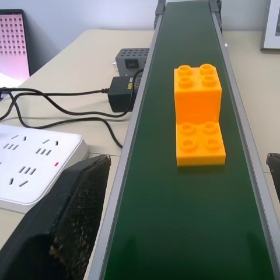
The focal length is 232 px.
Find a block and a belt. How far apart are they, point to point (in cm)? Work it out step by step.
Block: at (198, 116), depth: about 15.4 cm
Belt: at (189, 233), depth: about 11.5 cm
Difference in the image plane: about 6.3 cm
Depth difference = 15.4 - 11.5 = 3.9 cm
Straight-line distance = sqrt(difference in the image plane^2 + depth difference^2) = sqrt(6.3^2 + 3.9^2) = 7.4 cm
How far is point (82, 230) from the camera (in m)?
0.07
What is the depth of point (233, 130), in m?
0.17
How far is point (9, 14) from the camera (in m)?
0.63
